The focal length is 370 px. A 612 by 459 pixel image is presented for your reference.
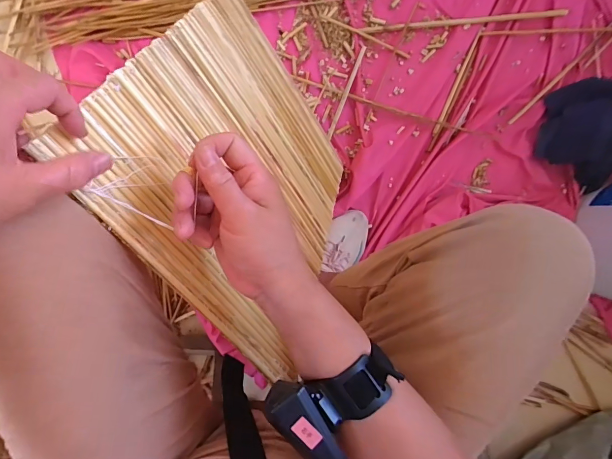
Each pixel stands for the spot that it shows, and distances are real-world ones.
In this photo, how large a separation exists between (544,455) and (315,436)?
2.237ft

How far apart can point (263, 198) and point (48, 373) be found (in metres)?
0.191

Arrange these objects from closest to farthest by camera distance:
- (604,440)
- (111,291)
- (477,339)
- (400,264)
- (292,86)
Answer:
(111,291), (477,339), (400,264), (292,86), (604,440)

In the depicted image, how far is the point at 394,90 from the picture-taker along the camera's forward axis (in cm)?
71.5

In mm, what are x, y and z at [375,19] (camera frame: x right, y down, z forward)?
(123, -381, 693)

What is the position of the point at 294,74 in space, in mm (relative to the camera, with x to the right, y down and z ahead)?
(-23, -283, 681)

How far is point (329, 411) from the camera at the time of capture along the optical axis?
0.929ft

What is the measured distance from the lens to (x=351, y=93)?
2.272ft

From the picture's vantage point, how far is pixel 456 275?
32.4 centimetres

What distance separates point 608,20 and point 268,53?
687mm

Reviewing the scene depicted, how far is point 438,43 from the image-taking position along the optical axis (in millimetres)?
718

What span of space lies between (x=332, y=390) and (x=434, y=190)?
530mm

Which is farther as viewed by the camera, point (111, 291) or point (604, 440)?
point (604, 440)

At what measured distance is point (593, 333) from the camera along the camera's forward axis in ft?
2.632

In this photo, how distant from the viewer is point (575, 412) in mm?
766

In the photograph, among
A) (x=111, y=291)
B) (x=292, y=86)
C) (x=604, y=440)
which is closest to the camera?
(x=111, y=291)

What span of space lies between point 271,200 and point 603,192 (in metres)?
0.742

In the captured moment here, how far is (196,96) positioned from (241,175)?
163 millimetres

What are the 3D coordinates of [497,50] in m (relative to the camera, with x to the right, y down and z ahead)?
(0.352, -0.333, 0.729)

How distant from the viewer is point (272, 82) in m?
0.540

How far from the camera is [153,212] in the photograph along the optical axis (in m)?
0.305

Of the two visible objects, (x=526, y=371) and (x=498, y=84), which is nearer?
(x=526, y=371)
